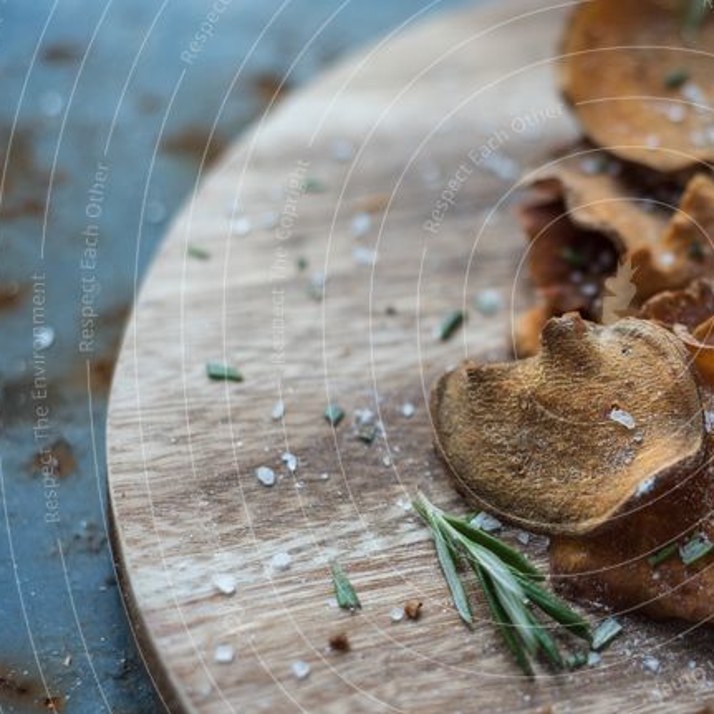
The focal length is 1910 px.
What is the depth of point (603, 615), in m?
0.28
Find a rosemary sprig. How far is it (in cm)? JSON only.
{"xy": [501, 587], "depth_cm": 27.2}
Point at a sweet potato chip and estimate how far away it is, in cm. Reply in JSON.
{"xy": [703, 60], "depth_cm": 33.2}
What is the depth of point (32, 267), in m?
0.33
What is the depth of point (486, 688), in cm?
26.9
